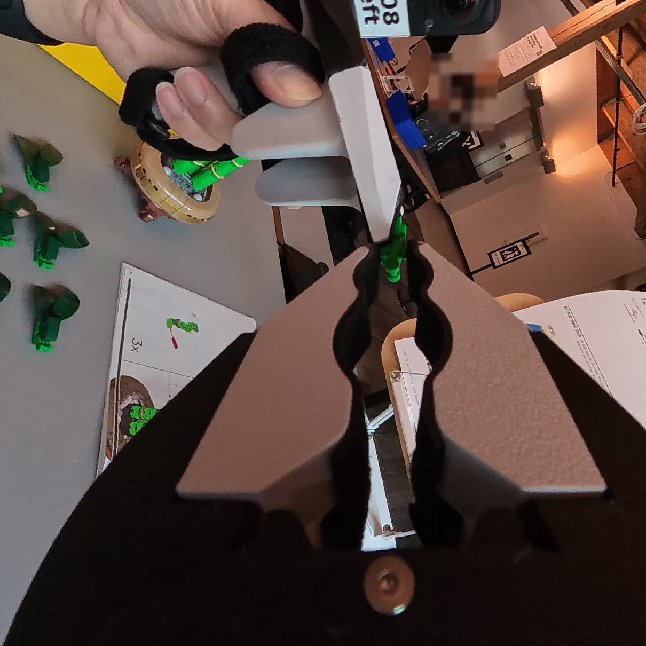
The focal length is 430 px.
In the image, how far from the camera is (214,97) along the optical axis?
0.640 ft

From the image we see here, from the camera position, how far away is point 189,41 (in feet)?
0.615

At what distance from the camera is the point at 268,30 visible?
0.156 metres

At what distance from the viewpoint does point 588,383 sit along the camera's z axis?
0.076m

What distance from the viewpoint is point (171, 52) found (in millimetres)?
199

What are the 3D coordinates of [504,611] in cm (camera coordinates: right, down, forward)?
(2.1, 3.2, 4.8)

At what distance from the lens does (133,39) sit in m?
0.196

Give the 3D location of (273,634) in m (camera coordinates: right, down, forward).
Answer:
(-0.004, 0.033, 0.051)

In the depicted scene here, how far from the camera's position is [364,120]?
14.4cm

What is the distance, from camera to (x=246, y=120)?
0.553ft

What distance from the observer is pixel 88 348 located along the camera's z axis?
0.386m

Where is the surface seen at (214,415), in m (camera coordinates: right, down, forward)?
(-0.017, 0.015, 0.082)
